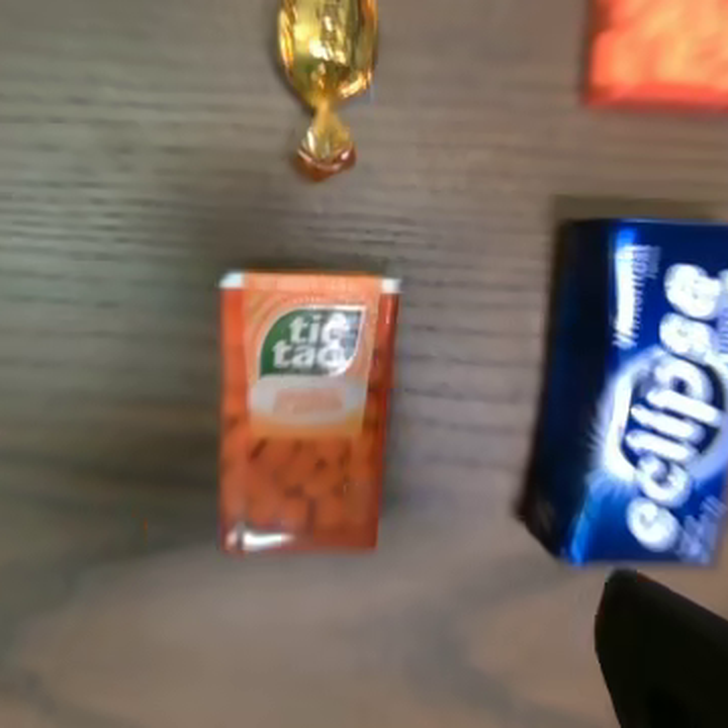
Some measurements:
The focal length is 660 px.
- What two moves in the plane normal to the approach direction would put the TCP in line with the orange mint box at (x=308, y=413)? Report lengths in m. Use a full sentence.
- Aiming the tool tip at the orange mint box at (x=308, y=413) without moving forward requires 0.005 m right and 0.007 m up.
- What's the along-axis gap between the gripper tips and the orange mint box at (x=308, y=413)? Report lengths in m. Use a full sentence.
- Counting only the direction the gripper points, the orange mint box at (x=308, y=413) is ahead of the jaw tips by 0.045 m.
